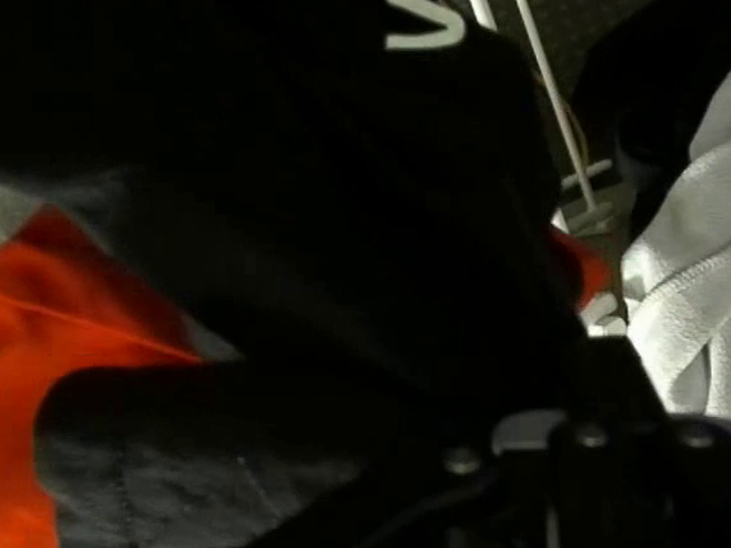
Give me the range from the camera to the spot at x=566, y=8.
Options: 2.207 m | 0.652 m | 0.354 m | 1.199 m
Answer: 1.199 m
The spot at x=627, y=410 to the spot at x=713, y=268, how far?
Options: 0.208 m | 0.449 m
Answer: 0.449 m
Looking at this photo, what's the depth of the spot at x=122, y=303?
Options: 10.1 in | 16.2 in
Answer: 10.1 in
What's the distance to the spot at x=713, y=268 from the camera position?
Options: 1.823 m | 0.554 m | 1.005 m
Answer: 0.554 m
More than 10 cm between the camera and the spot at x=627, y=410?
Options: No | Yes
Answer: Yes
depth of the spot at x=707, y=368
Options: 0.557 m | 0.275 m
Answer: 0.557 m
